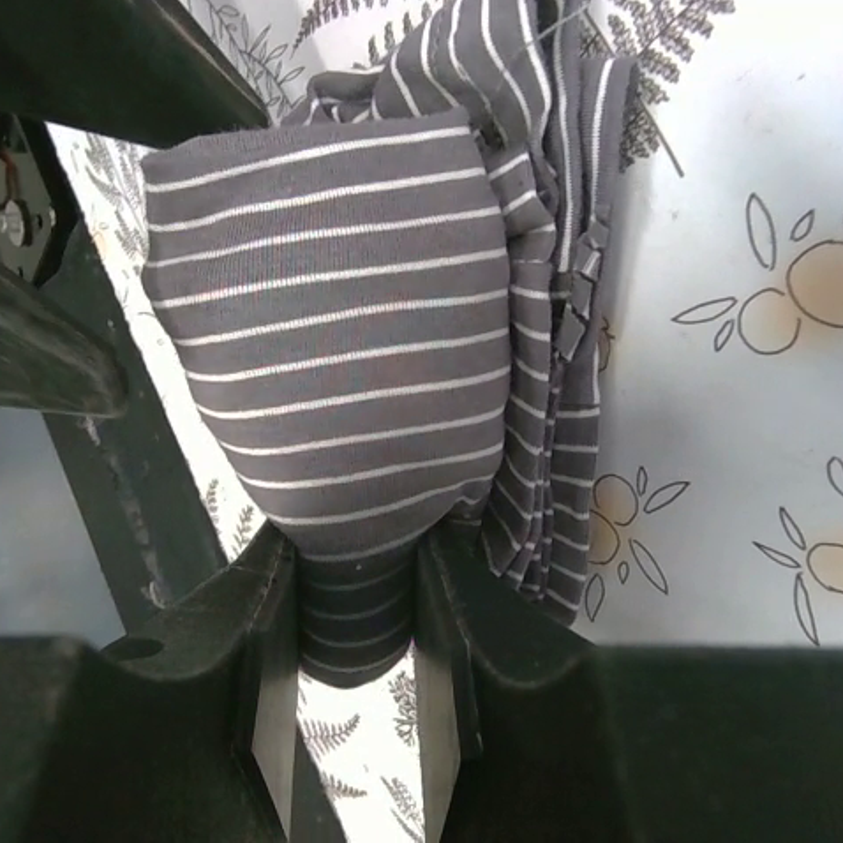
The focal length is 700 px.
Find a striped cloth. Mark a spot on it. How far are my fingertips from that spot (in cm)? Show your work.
Where the fingertips would meet: at (362, 516), depth ≈ 14.9 cm
Striped cloth: at (374, 268), depth ≈ 10.1 cm
Forward = object depth - fingertip depth = 10.1 - 14.9 = -4.8 cm
Right of the fingertips ≈ 0.2 cm
Down from the fingertips ≈ -4.2 cm
Total distance = √(forward² + right² + down²) = √((-4.8)² + 0.2² + (-4.2)²) = 6.4 cm
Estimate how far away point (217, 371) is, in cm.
10.6
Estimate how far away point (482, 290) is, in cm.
10.7
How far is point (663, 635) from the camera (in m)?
0.129
